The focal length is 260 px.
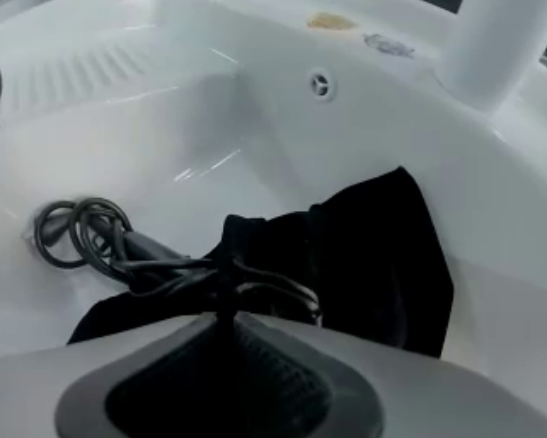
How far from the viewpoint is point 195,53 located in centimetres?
23.8

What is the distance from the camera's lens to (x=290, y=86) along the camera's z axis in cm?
20.3

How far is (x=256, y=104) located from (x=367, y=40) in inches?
4.67

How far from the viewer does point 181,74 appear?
0.209m

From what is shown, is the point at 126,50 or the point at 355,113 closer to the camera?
the point at 355,113

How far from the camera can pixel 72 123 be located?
159 mm

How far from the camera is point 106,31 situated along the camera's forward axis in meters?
0.242

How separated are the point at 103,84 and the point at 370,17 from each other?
0.252m

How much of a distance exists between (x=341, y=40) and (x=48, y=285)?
31.0 cm

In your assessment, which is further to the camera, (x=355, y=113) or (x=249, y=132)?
(x=249, y=132)

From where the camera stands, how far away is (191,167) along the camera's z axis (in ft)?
0.830

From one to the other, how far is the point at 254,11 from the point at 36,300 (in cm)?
32.7

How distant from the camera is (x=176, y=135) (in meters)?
0.227

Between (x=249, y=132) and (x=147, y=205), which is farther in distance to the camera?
(x=249, y=132)

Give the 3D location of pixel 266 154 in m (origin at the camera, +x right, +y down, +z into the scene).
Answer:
(-0.006, -0.067, 0.261)

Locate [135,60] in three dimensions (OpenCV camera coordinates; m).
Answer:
(-0.142, -0.166, 0.213)

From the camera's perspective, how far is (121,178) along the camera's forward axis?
210 mm

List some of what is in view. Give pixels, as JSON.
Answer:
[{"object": "white tumbler", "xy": [512, 4]}]
